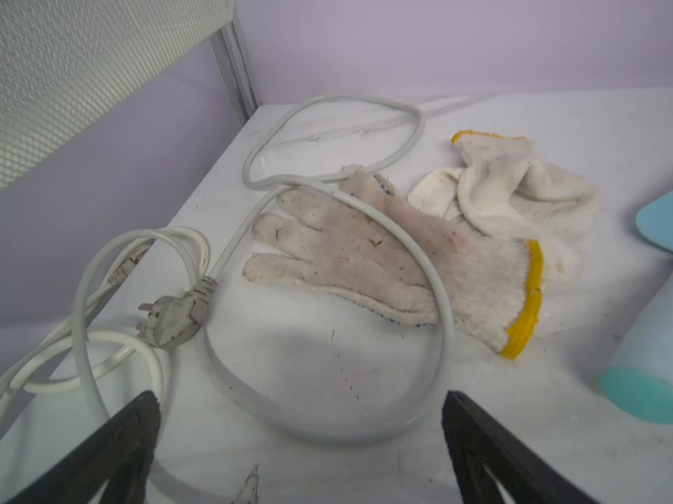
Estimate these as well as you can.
In camera coordinates, the point at (454, 41) has a depth of 34.9 centimetres.
In camera coordinates, the point at (198, 218) has a depth of 28.5 centimetres.
In camera coordinates, the point at (422, 51) has a depth of 36.2 centimetres.
In camera coordinates, the point at (467, 450) has a depth of 8.7 centimetres.
In camera coordinates, the point at (586, 106) has a depth of 30.9 centimetres.
In camera coordinates, the point at (149, 481) has a depth of 15.1 centimetres.
The camera is separated from the point at (266, 30) by 38.4 centimetres.
